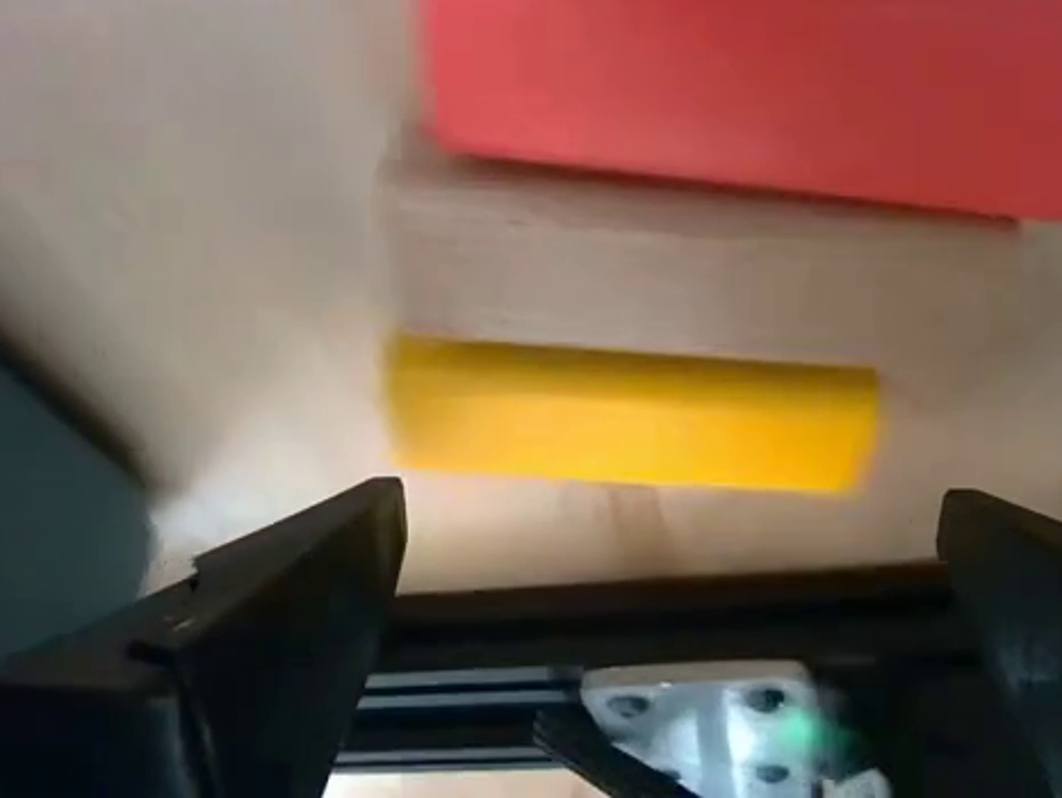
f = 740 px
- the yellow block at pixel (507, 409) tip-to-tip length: 0.07 m
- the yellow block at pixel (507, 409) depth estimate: 0.11 m
